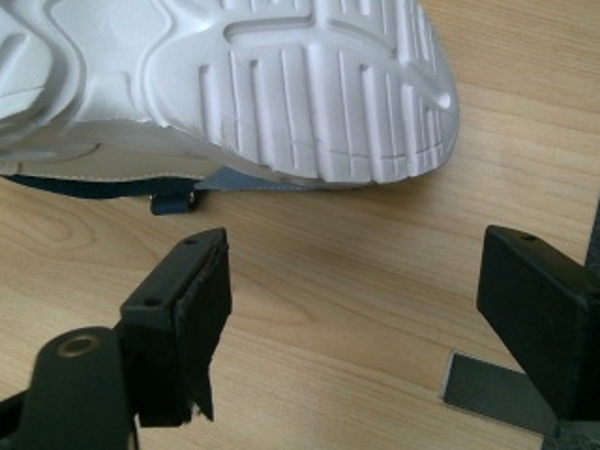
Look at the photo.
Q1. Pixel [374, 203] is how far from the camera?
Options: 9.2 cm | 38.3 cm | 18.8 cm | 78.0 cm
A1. 18.8 cm

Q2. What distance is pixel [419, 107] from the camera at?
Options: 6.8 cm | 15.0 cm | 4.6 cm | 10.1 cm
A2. 15.0 cm

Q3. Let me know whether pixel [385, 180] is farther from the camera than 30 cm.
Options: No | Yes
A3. No

